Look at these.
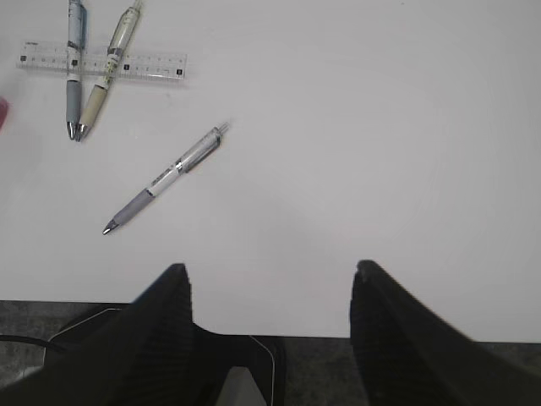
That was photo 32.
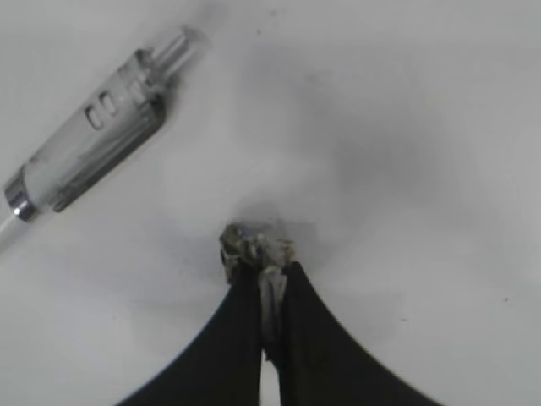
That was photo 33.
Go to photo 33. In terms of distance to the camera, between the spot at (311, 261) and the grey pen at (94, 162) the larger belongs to the spot at (311, 261).
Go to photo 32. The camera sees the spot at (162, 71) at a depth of 15.3 inches.
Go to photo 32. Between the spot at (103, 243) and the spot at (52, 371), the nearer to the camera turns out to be the spot at (52, 371).
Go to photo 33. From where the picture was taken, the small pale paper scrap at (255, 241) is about 4.5 inches away.
